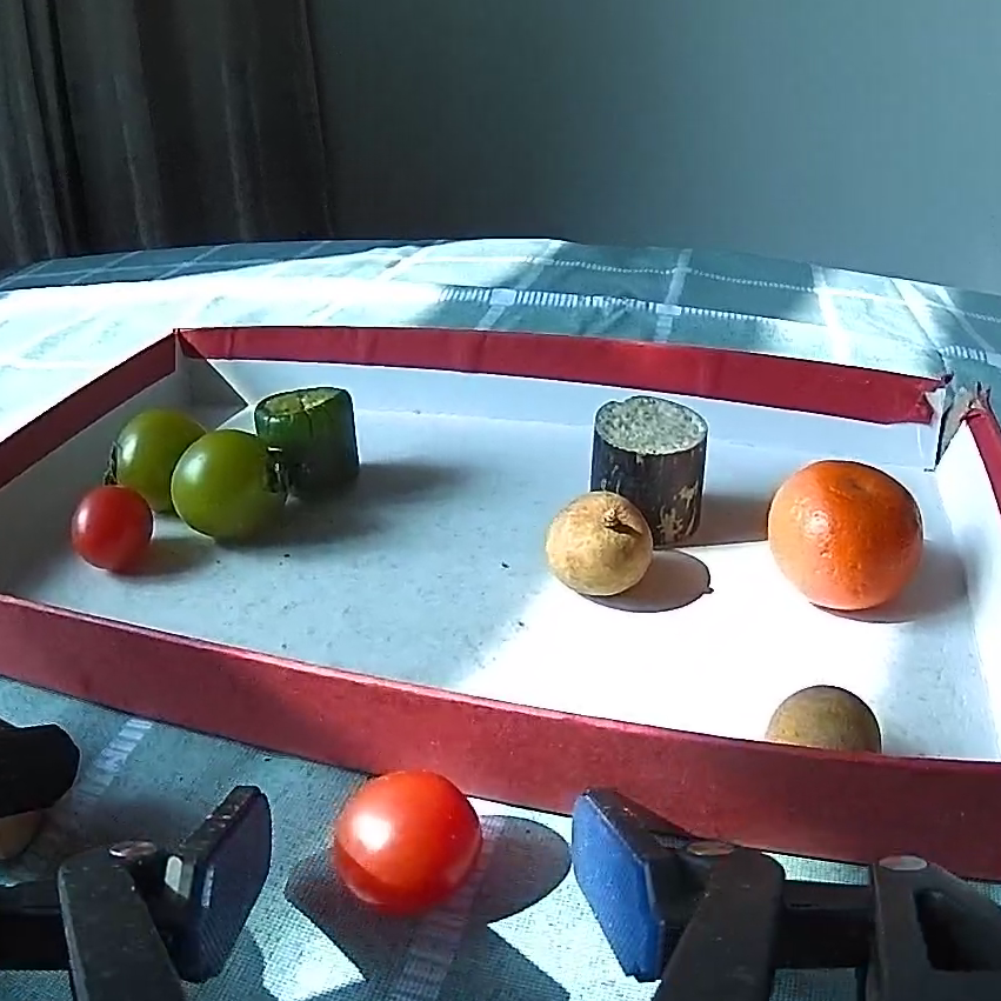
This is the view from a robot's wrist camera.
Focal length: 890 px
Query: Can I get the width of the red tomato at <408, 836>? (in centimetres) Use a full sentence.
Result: The real width of the red tomato at <408, 836> is roughly 2.8 centimetres.
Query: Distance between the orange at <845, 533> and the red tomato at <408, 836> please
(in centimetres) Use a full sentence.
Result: The real-world distance between the orange at <845, 533> and the red tomato at <408, 836> is approximately 13.6 centimetres.
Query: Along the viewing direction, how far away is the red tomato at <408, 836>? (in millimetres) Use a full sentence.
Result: The camera is separated from the red tomato at <408, 836> by 153 millimetres.
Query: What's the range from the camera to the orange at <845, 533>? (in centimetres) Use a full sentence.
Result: In this image, the depth of the orange at <845, 533> is roughly 20.7 centimetres.
